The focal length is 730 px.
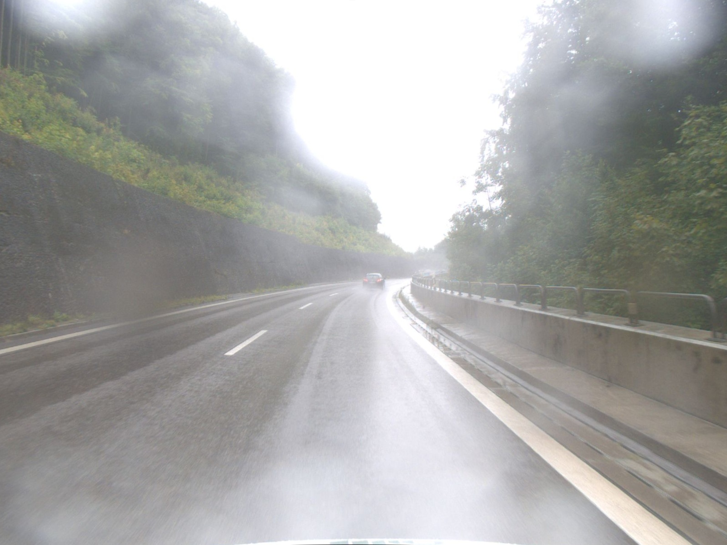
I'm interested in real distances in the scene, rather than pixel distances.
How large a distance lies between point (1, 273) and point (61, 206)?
560 cm

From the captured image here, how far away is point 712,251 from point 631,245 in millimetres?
1818

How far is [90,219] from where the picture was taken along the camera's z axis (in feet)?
80.5

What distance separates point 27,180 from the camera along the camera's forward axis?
2050cm

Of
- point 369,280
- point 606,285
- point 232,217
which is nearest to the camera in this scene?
point 606,285

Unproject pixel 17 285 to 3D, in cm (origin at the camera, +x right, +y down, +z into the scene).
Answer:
(-839, 31, 1763)

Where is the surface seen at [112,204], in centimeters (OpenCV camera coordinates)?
(-943, -242, 2730)

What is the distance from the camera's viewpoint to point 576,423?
7.73 m

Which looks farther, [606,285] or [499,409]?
[606,285]

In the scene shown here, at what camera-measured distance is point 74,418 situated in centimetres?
758

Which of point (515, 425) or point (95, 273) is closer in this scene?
point (515, 425)

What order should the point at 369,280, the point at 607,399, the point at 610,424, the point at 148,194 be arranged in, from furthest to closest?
the point at 369,280, the point at 148,194, the point at 607,399, the point at 610,424

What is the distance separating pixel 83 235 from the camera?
23.4 m

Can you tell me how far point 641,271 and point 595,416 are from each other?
11689mm

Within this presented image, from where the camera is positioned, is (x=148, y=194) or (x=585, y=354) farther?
(x=148, y=194)

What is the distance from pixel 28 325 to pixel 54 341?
1.15 m

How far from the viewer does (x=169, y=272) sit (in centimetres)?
3220

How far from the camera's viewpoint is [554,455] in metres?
6.32

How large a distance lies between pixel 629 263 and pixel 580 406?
1133 cm

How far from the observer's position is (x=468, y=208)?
43.8 meters

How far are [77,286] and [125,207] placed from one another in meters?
8.29

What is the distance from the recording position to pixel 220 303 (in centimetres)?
3487

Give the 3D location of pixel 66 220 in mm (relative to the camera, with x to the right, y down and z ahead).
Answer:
(-9139, -1523, 22394)
